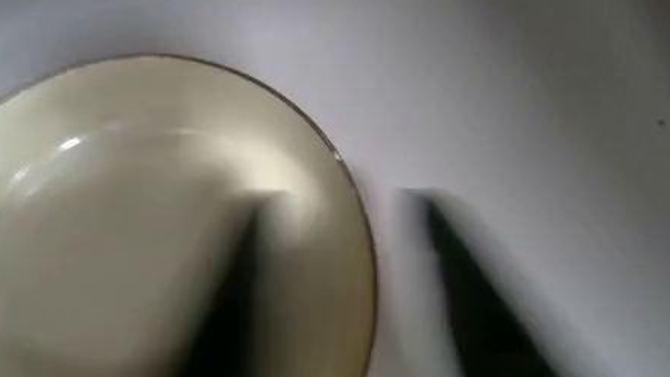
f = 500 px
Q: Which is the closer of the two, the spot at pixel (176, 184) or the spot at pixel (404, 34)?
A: The spot at pixel (176, 184), I think.
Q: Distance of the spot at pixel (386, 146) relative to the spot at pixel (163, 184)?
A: 7.8 cm or so.
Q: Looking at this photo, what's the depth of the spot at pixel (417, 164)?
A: Estimated at 17.7 cm.
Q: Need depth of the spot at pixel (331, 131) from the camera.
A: 18.4 cm from the camera.
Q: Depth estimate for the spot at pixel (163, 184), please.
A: Somewhere near 16.1 cm.
